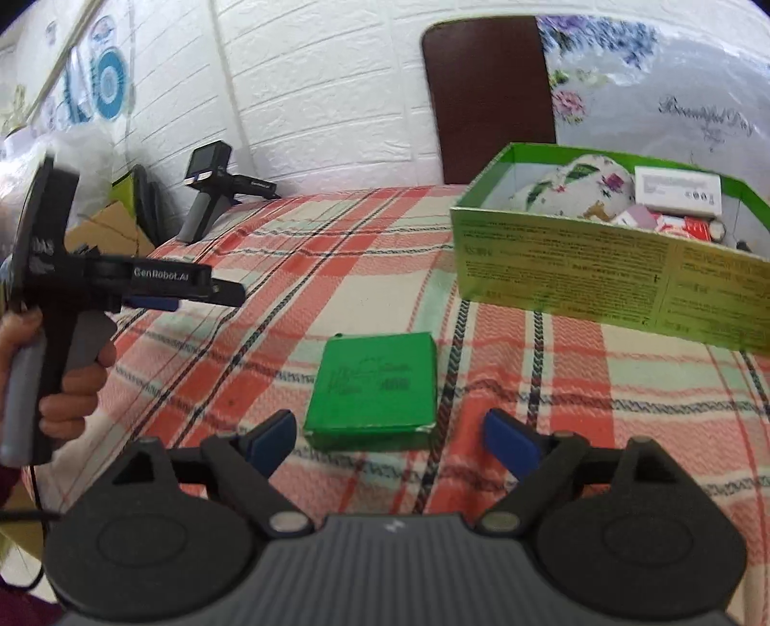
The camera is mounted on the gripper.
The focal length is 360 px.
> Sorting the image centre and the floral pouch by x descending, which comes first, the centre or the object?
the object
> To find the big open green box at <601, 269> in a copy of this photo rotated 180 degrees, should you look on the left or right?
left
